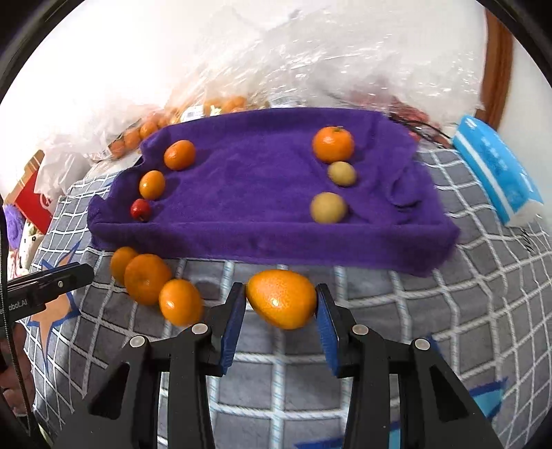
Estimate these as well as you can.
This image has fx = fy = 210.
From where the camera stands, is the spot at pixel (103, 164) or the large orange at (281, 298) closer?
The large orange at (281, 298).

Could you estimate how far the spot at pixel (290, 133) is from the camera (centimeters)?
26.1cm.

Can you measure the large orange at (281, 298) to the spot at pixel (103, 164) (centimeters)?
49.3cm.

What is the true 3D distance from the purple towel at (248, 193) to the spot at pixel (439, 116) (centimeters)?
36.9cm.

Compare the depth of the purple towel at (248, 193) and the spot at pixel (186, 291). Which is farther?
The purple towel at (248, 193).

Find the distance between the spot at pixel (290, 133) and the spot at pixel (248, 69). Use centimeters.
15.6cm.

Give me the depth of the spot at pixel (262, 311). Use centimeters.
10.3cm.

